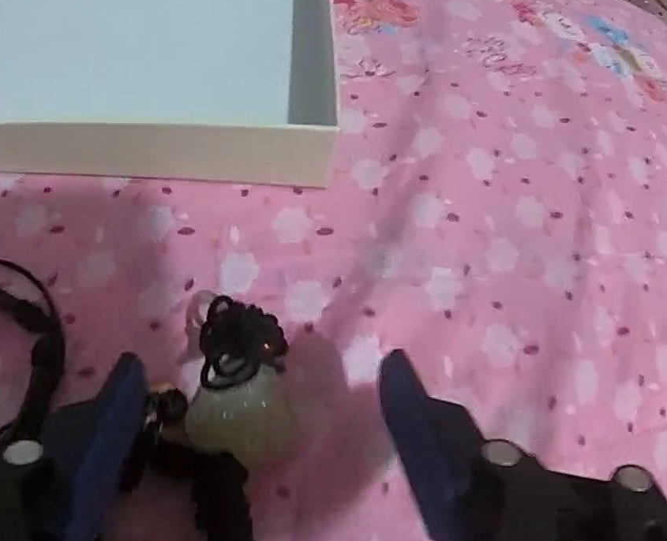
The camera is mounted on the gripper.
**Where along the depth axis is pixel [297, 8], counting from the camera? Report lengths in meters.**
~0.257 m

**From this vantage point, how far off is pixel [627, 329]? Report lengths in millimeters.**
~178 mm

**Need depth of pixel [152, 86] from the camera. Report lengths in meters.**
~0.212 m

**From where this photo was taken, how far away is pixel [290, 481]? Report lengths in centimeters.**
~13.8 cm

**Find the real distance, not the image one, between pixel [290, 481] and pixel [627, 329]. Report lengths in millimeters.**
~147 mm

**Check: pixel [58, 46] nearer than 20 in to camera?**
yes

